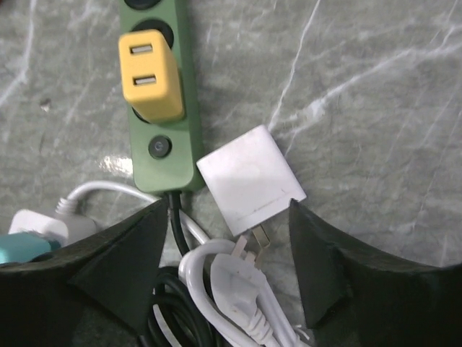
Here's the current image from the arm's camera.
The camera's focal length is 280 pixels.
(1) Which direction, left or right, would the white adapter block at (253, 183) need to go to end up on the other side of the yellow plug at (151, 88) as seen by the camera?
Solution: Left
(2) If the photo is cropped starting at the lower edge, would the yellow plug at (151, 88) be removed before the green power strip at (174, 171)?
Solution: No
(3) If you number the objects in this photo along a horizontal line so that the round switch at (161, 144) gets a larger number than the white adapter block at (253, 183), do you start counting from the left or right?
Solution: Right
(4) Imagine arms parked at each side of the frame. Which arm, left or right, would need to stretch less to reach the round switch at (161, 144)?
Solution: Left
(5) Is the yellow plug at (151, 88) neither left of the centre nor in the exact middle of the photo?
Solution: No
